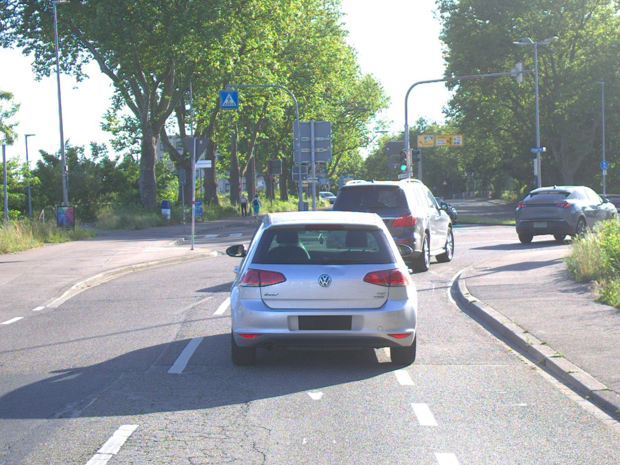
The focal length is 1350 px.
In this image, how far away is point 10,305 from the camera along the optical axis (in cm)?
2125

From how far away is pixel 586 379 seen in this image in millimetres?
11656

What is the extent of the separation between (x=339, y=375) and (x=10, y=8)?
65.2 metres

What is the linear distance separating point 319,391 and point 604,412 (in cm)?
232

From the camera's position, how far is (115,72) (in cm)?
7413

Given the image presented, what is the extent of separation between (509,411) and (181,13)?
58.8 metres

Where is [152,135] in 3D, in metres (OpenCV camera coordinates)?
(-8.57, -5.24, 73.54)

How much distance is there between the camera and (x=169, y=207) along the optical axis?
2860 inches

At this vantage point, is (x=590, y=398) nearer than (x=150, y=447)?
No

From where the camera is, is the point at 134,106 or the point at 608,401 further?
the point at 134,106

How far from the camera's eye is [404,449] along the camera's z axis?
8.44m

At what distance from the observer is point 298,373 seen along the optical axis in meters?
12.2

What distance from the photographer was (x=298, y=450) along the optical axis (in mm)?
8402

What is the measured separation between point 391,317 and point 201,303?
8.83 meters

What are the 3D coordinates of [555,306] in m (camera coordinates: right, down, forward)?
(3.28, 0.99, 17.92)

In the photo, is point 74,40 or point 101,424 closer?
point 101,424

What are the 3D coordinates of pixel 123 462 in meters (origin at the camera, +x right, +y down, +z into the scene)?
(-1.10, 1.35, 8.00)

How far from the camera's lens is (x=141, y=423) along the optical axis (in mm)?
9447

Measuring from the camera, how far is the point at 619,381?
11.3 meters

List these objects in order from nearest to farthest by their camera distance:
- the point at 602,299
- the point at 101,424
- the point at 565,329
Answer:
the point at 101,424 → the point at 565,329 → the point at 602,299

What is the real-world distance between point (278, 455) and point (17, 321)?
37.7 ft

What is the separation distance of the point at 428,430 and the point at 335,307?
8.83ft

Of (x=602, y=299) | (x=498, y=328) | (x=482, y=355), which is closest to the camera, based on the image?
(x=482, y=355)
